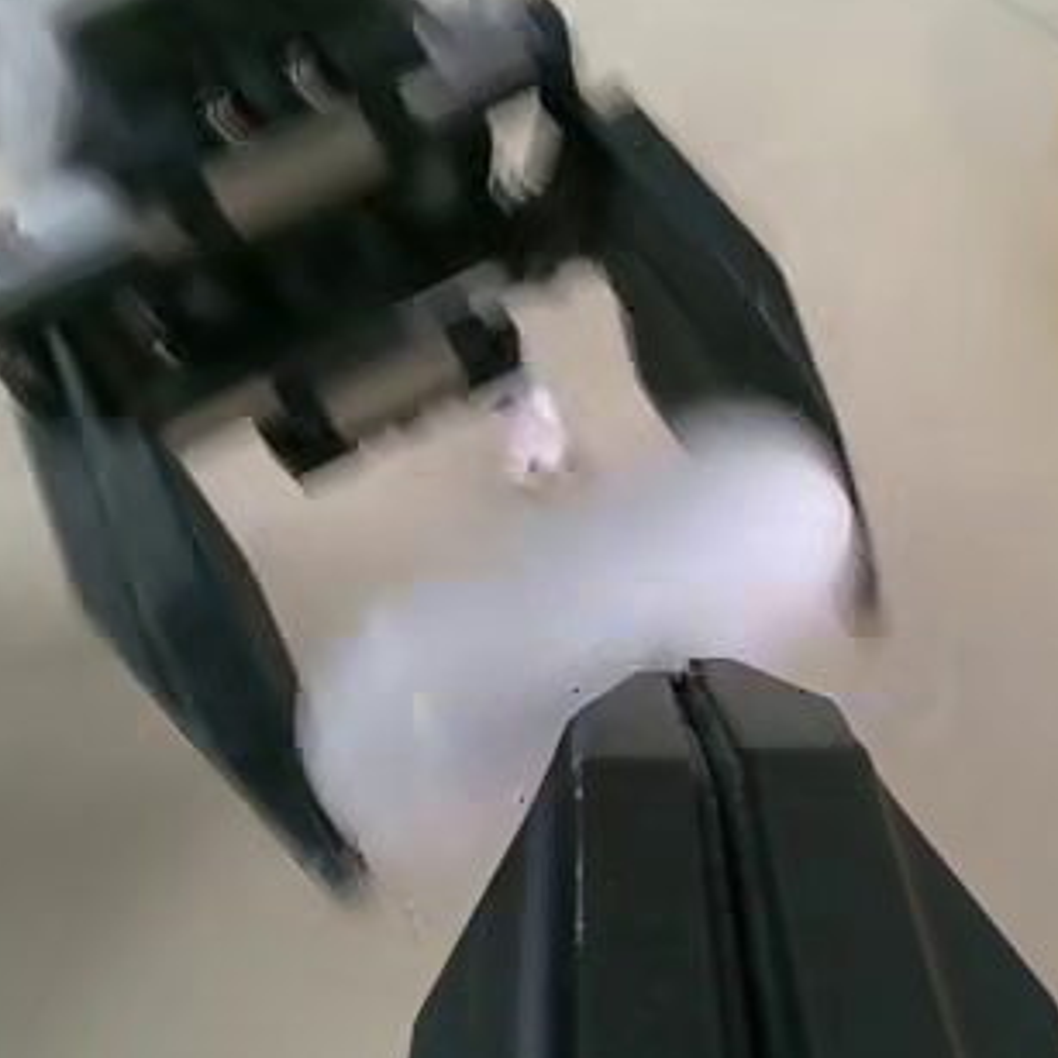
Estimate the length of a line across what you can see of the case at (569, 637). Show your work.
Actual span: about 5.8 cm
Edge pixels: (323, 792), (834, 472)
Span in pixels = sqrt((834 - 323)^2 + (792 - 472)^2) = 603 px
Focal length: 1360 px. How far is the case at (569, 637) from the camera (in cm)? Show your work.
Depth = focal length * actual span / span in pixels = 1360 * 5.8 / 603 = 13.1 cm
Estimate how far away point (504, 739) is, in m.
0.120
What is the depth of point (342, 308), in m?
0.161
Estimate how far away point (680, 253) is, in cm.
15.4
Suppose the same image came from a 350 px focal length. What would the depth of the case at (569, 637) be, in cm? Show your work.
Depth = focal length * actual span / span in pixels = 350 * 5.8 / 603 = 3.4 cm
